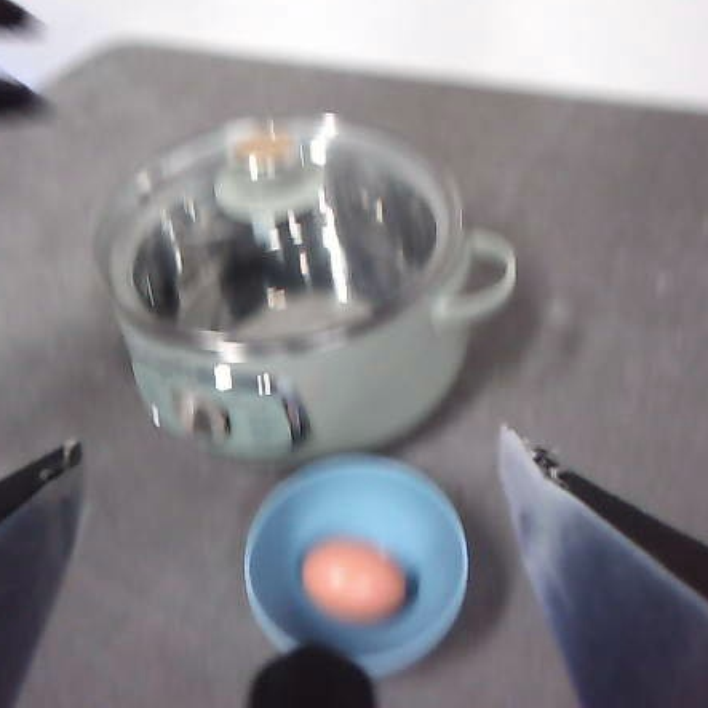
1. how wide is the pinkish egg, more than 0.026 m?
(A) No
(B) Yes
B
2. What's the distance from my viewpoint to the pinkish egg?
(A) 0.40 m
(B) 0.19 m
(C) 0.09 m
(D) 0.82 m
A
